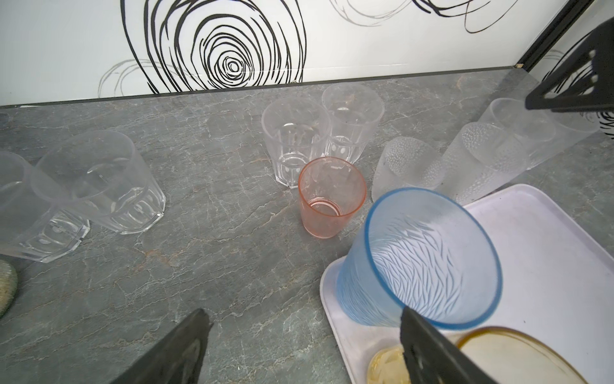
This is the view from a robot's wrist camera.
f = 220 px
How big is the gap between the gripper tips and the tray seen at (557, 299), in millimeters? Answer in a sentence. Distance from the claw tips to the tray seen at (557, 299) is estimated at 359 mm.
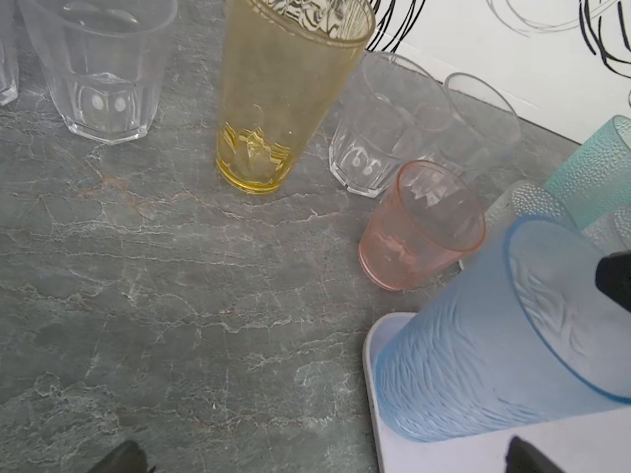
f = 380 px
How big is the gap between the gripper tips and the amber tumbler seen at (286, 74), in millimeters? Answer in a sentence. Distance from the claw tips to the amber tumbler seen at (286, 74) is estimated at 184 mm.
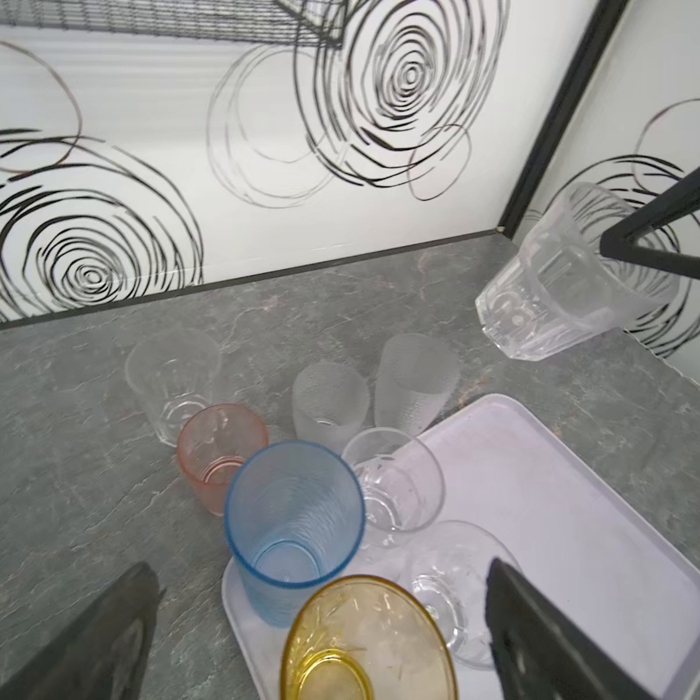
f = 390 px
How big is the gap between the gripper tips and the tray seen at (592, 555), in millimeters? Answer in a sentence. Distance from the claw tips to the tray seen at (592, 555) is estimated at 401 mm.
